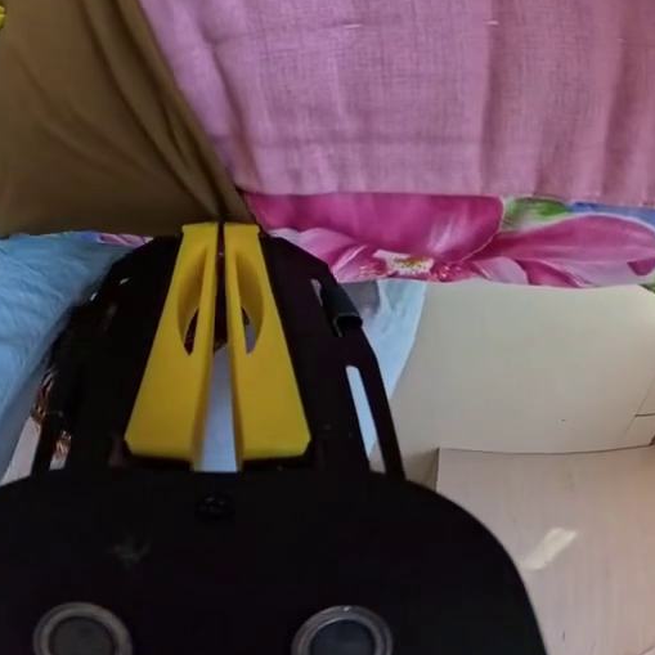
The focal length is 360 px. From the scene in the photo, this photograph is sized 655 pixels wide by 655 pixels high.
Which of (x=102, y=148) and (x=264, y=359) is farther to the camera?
(x=102, y=148)

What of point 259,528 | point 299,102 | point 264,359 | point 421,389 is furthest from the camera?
point 421,389

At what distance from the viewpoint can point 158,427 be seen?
63 mm

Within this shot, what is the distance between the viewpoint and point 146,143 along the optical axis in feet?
0.415

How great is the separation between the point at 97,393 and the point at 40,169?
17.3 cm

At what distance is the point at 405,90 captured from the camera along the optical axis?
0.104 m

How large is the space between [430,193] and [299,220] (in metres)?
0.055

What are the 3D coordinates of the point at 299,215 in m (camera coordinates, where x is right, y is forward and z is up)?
(-0.011, 0.147, 0.046)

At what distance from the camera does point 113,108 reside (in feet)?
0.379

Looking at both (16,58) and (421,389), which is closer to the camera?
(16,58)

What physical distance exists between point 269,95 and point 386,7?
5.1 cm

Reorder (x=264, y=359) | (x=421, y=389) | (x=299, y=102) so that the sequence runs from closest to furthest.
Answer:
(x=264, y=359)
(x=299, y=102)
(x=421, y=389)

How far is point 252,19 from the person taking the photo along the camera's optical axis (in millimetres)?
89

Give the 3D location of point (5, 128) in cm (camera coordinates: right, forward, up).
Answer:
(-18.3, 12.8, 10.8)

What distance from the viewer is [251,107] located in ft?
0.361

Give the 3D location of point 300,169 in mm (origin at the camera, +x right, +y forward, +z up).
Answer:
(-8, 127, 58)

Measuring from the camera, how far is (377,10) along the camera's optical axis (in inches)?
3.39

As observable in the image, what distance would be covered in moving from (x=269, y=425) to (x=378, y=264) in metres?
0.134

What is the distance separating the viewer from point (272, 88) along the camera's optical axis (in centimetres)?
10.5

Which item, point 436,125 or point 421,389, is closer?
point 436,125

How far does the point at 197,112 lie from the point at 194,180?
30 mm

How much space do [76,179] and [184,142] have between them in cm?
8.1

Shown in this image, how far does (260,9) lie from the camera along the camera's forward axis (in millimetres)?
87
